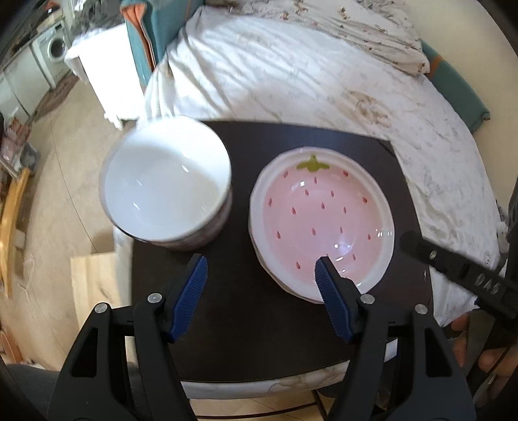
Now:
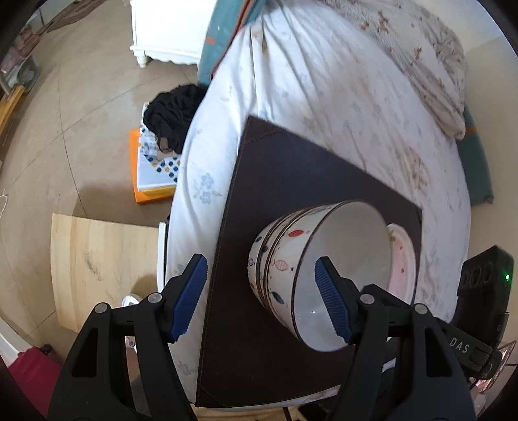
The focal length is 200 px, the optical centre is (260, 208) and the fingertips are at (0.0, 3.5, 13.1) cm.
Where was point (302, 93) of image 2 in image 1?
[201, 90]
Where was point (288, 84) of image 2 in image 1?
[188, 89]
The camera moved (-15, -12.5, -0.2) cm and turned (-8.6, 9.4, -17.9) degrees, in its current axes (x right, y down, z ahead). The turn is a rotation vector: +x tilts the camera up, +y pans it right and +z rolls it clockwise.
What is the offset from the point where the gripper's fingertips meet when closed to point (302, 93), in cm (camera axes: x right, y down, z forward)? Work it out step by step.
Match in image 1: (201, 90)
Lens distortion: too large to triangulate
Estimated depth ~ 26.9 cm
Right of the camera ~ 6.6 cm
Down from the camera ~ -17.9 cm
From the fingertips = (right, down, depth) - fingertips = (6.6, -17.9, 26.9) - (0.0, 3.5, 13.1) = (6.6, -21.4, 13.8) cm
Between the fingers? no
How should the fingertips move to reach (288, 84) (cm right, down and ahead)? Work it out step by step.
Match in image 1: (188, 89)
Lens distortion: too large to triangulate
Estimated depth ~ 26.6 cm
Right of the camera ~ 4.4 cm
Down from the camera ~ -19.3 cm
From the fingertips = (right, down, depth) - fingertips = (4.4, -19.3, 26.6) - (0.0, 3.5, 13.1) = (4.4, -22.8, 13.5) cm
Between the fingers? no
